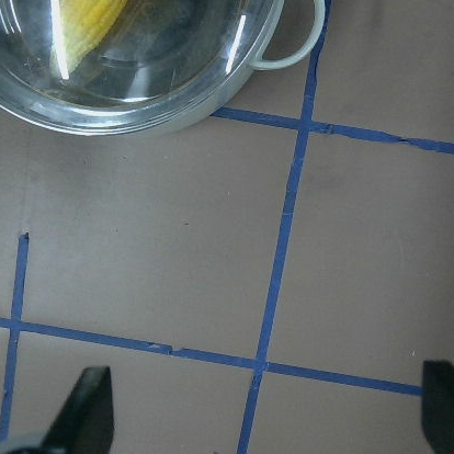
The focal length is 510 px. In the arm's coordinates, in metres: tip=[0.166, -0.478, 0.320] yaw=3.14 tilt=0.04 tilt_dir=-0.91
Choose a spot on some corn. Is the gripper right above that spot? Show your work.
Corn: pixel (90, 14)
Where the gripper would land: (249, 225)
Gap right in the image ≈ -0.115 m
Gap up in the image ≈ 0.174 m
Image right, in the arm's axes = (cos(yaw), sin(yaw)) = (cos(3.14), sin(3.14)) = (-1.000, 0.002)
Image up, in the arm's axes = (-sin(yaw), cos(yaw)) = (-0.002, -1.000)
Move = gap right × image right + gap up × image up = -0.115 × (-1.000, 0.002) + 0.174 × (-0.002, -1.000) = (0.115, -0.174) m
Goal = tip + move = (0.166, -0.478) + (0.115, -0.174) = (0.281, -0.652) m
Distance to move = √(0.115² + (-0.174)²) = 0.209 m
Lined up (within 0.02 m)? 0.209 ≥ 0.02, so no
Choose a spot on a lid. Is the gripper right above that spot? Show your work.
Lid: pixel (122, 56)
Where the gripper would land: (249, 225)
Gap right in the image ≈ -0.101 m
Gap up in the image ≈ 0.150 m
Image right, in the arm's axes = (cos(yaw), sin(yaw)) = (cos(3.14), sin(3.14)) = (-1.000, 0.002)
Image up, in the arm's axes = (-sin(yaw), cos(yaw)) = (-0.002, -1.000)
Move = gap right × image right + gap up × image up = -0.101 × (-1.000, 0.002) + 0.150 × (-0.002, -1.000) = (0.101, -0.150) m
Goal = tip + move = (0.166, -0.478) + (0.101, -0.150) = (0.267, -0.628) m
Distance to move = √(0.101² + (-0.150)²) = 0.181 m
Lined up (within 0.02 m)? 0.181 ≥ 0.02, so no
